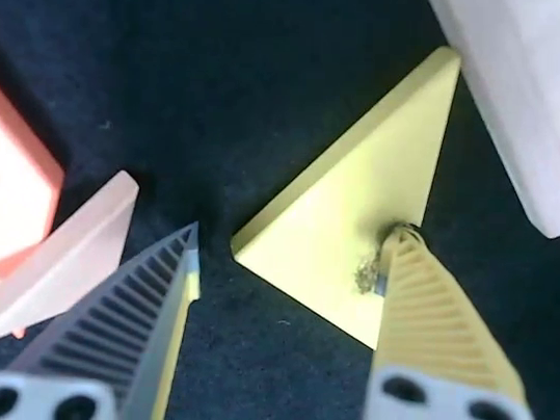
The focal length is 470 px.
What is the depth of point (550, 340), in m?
0.151
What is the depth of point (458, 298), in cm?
9.2
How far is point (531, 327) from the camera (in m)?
0.147
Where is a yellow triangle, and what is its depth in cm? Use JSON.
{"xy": [313, 240], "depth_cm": 11.7}
